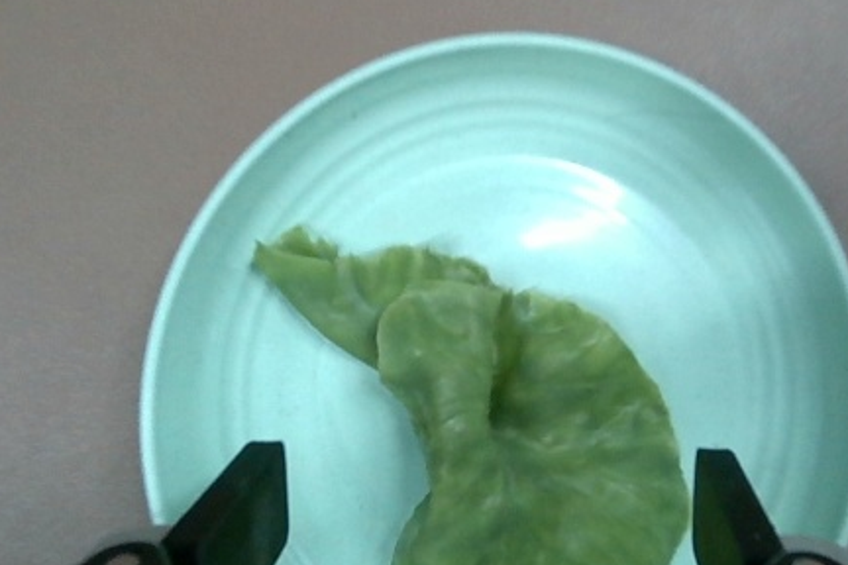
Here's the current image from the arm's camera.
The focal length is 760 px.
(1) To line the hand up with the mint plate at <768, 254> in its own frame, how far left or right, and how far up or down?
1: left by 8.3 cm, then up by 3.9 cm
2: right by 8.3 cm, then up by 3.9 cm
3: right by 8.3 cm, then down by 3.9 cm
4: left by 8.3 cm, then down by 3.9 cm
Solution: 2: right by 8.3 cm, then up by 3.9 cm
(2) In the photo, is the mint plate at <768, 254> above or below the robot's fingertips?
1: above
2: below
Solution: 1: above
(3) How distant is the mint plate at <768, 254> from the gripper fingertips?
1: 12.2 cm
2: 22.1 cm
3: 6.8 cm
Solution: 1: 12.2 cm
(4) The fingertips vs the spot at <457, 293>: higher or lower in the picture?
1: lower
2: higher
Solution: 1: lower
